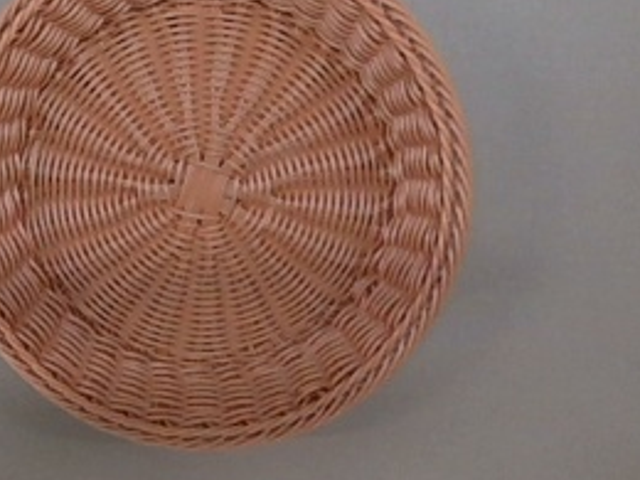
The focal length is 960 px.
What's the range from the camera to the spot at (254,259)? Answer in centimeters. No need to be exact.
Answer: Approximately 58 cm.
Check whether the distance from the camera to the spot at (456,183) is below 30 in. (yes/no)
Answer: Yes.
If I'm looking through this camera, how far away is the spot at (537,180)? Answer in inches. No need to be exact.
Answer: Approximately 24 in.
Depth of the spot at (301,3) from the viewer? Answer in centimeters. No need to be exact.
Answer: Approximately 54 cm.
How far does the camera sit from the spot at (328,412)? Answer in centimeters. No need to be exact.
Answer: Approximately 55 cm.
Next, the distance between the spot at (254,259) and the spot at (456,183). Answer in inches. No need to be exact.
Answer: Approximately 5 in.
